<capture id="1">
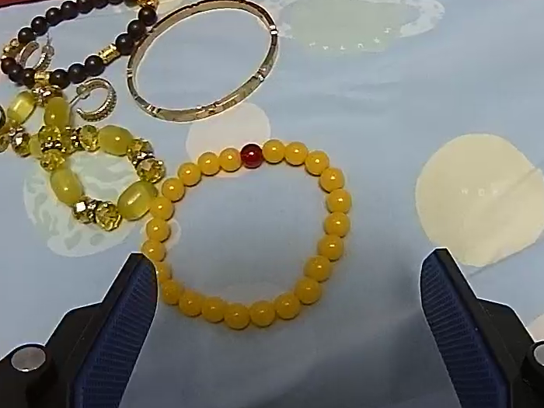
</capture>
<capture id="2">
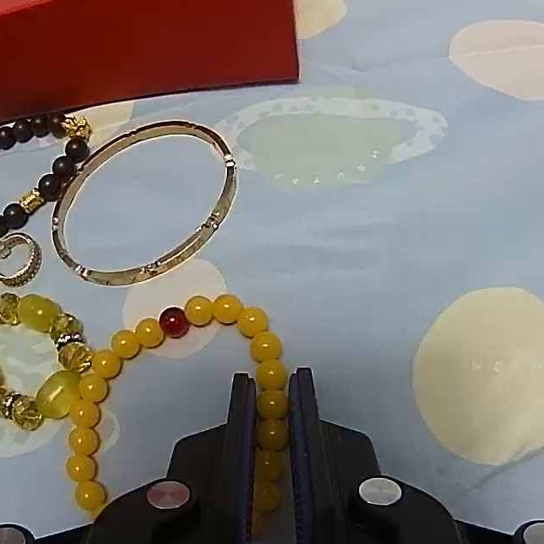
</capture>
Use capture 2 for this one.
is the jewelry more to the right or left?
left
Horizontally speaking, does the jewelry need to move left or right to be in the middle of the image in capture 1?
right
